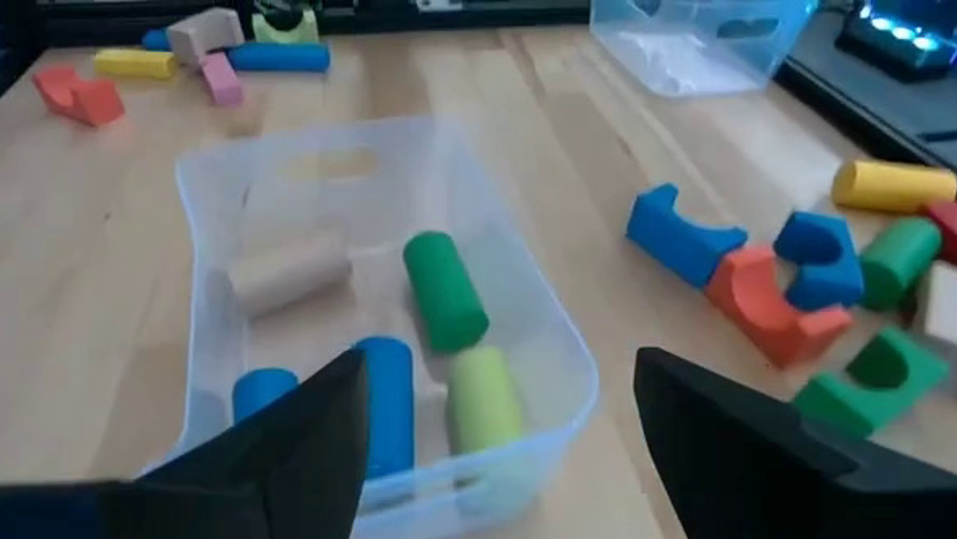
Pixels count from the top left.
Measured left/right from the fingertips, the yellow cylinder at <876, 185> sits 10.5 inches right.
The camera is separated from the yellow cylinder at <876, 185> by 13.8 inches.
